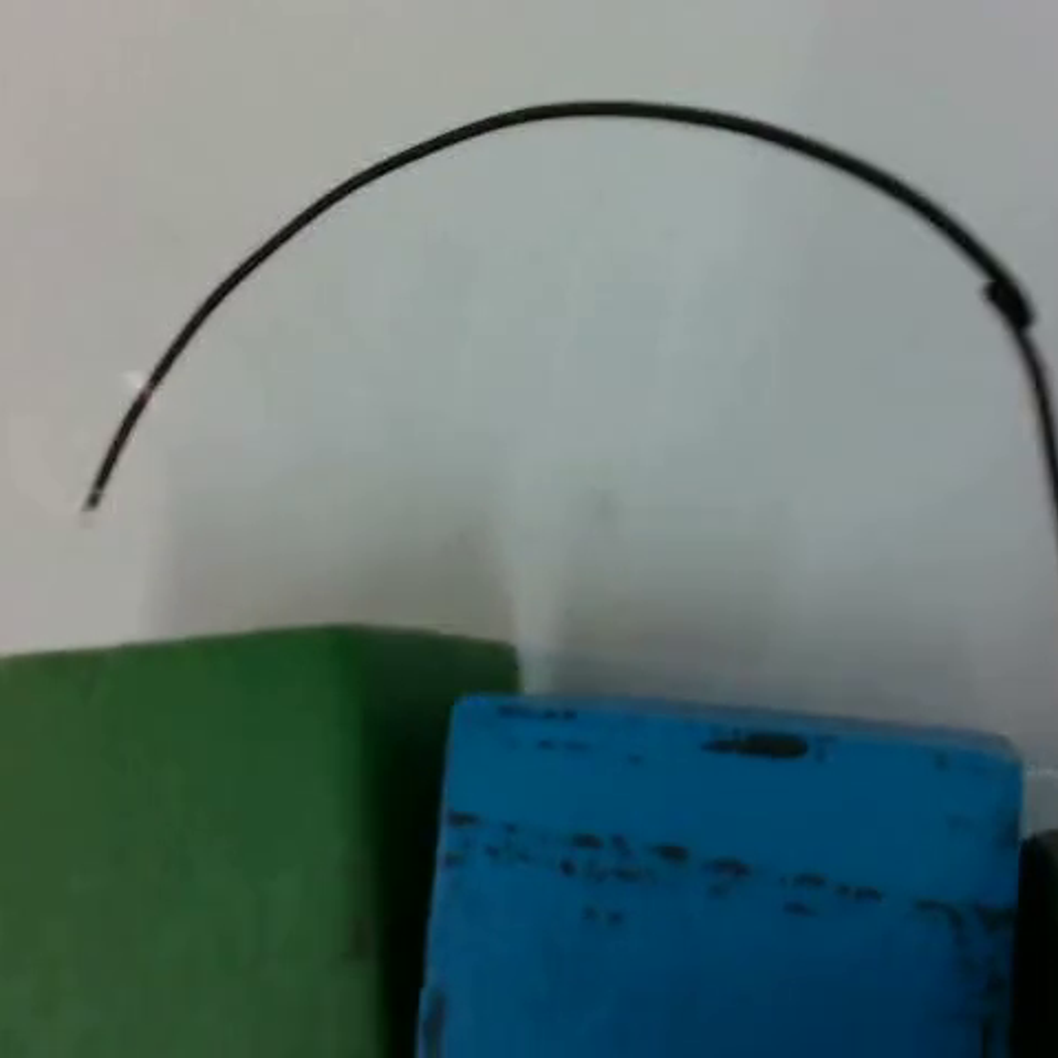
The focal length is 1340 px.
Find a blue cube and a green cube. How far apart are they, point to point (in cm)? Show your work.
Blue cube: at (728, 902), depth ≈ 11.2 cm
Green cube: at (155, 858), depth ≈ 12.9 cm
Offset in the image plane ≈ 5.3 cm
Depth offset = 12.9 - 11.2 = 1.7 cm
Total distance = √(offset in the image plane² + depth offset²) = √(5.3² + 1.7²) = 5.6 cm
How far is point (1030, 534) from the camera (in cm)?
16.1
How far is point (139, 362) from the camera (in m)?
0.196
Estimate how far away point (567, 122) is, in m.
0.183
